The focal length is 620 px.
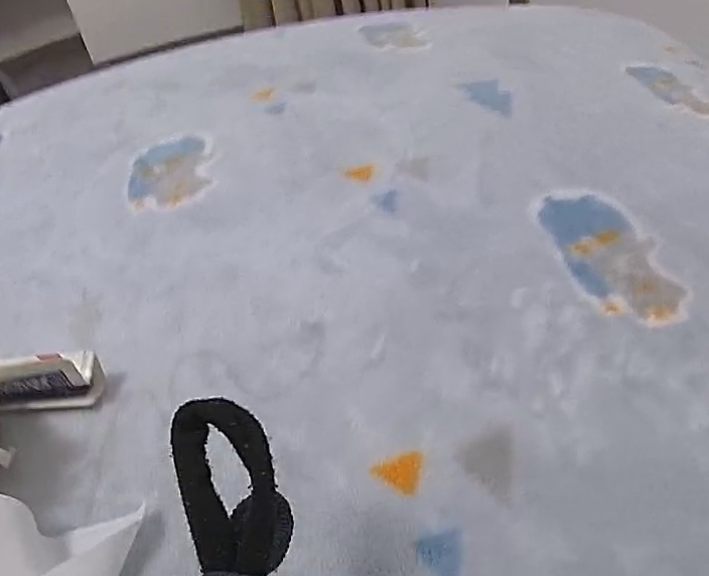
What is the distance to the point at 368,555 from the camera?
0.161m

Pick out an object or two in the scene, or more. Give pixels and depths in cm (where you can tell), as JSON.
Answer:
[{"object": "blue blanket", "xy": [576, 399], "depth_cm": 19.6}, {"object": "flat box", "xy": [40, 379], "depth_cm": 20.7}, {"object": "black knotted cord", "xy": [228, 501]}]

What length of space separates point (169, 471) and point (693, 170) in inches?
12.09

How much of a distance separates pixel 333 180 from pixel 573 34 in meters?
0.310

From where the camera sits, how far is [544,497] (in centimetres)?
17.0

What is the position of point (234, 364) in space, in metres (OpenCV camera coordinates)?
(-0.043, 0.027, 0.220)

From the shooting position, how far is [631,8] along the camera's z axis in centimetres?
74.2

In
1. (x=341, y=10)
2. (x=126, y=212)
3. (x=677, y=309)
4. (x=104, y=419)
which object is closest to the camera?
(x=104, y=419)

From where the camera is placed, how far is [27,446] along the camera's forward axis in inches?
7.88

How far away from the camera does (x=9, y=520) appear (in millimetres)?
154

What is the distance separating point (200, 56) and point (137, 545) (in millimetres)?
437

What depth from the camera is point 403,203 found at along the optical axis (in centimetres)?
28.8

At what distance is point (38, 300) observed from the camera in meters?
0.267

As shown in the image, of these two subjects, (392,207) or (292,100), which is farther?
(292,100)

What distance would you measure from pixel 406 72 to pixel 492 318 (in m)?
0.248

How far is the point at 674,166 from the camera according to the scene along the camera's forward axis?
0.309m

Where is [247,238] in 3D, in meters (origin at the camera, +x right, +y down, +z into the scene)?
(-0.048, -0.023, 0.280)
